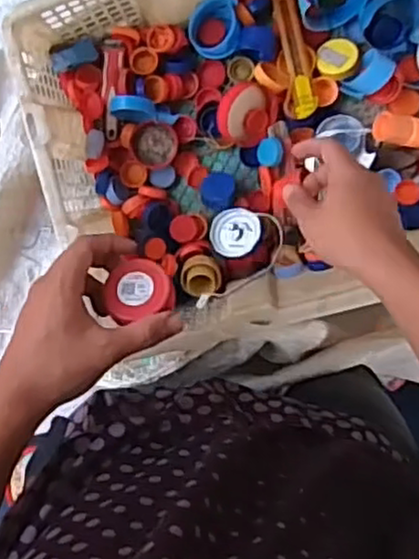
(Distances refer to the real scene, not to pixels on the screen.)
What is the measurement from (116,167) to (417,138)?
32.1 cm

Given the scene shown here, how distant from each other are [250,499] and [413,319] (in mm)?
175

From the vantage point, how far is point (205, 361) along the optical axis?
2.526 feet

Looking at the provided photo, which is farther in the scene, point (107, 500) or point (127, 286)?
point (127, 286)

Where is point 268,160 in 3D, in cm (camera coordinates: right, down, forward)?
(6.2, -13.0, 74.5)

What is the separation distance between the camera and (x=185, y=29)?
73.4 cm

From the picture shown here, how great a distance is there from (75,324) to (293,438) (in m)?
0.186

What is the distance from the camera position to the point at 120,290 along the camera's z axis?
521 mm

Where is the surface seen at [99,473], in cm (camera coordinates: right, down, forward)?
(-7.7, 13.1, 48.2)

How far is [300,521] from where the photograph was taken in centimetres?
41.1

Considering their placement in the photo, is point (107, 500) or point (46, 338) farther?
point (46, 338)

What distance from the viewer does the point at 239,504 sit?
0.422 m

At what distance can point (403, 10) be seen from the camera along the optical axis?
2.358 feet

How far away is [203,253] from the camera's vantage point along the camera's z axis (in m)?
0.760

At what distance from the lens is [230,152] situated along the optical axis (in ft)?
2.537

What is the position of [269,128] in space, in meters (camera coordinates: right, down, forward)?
(0.064, -0.166, 0.753)

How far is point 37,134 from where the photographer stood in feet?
2.050

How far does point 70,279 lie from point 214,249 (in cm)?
29.2

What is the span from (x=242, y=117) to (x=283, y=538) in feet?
1.514

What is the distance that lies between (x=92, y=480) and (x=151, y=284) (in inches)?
5.67
